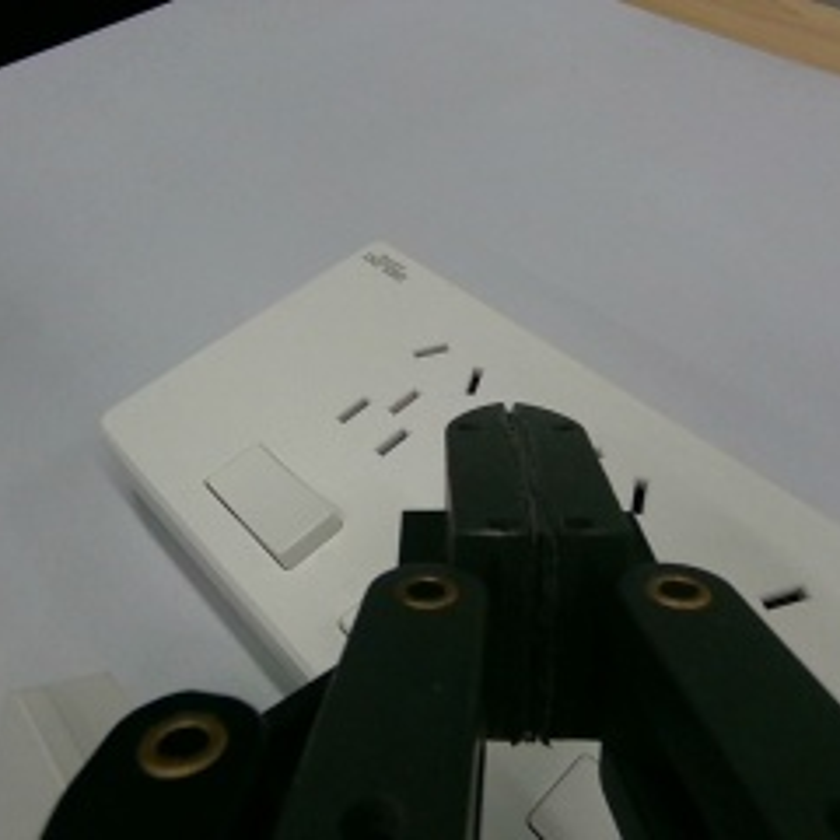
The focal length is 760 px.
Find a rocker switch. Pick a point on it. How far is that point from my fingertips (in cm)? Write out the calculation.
Where the fingertips would meet: at (503, 463), depth ~ 11.2 cm
Rocker switch: at (271, 509), depth ~ 14.7 cm
Forward = object depth - fingertip depth = 14.7 - 11.2 = 3.5 cm
Right of the fingertips ~ -4.2 cm
Down from the fingertips ~ 1.1 cm
Total distance = sqrt(forward**2 + right**2 + down**2) = sqrt(3.5**2 + (-4.2)**2 + 1.1**2) = 5.6 cm
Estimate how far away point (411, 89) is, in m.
0.301
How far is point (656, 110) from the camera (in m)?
0.275
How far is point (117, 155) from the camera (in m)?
0.287
